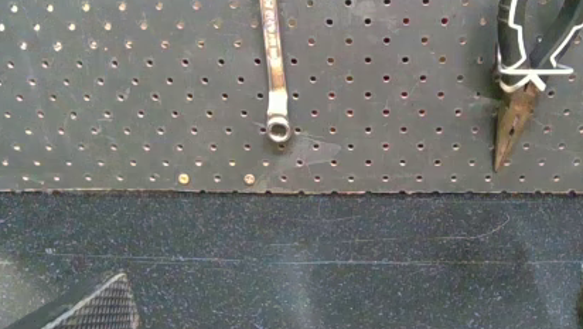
Can you confirm the pegboard at (x=85, y=70) lies to the right of the end effector?
nope
How far forward until the jaws are level with the pegboard at (x=85, y=70)? Tell me briefly.
Something like 23.5 cm.
Operator check: the long wrench at (x=276, y=135) left or right of TCP? Tell me briefly.
Looks like left.
So if I just push forward from here, do I pass within 4 cm of the pliers at (x=525, y=70)?
nope
Estimate how far from the lens the pliers at (x=525, y=70) is. Tell me briefly.
Estimated at 28.8 cm.
